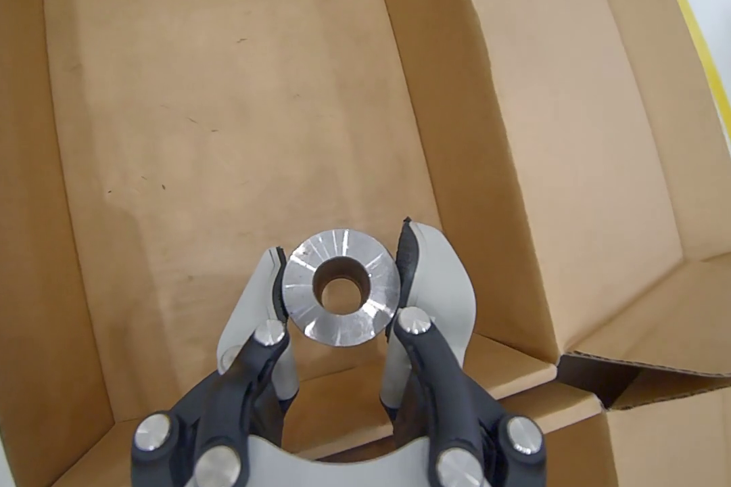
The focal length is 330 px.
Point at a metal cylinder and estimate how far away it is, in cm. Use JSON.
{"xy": [356, 248], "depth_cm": 11.6}
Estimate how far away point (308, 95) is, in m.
0.19
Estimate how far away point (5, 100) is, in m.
0.13
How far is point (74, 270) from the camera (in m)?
0.16
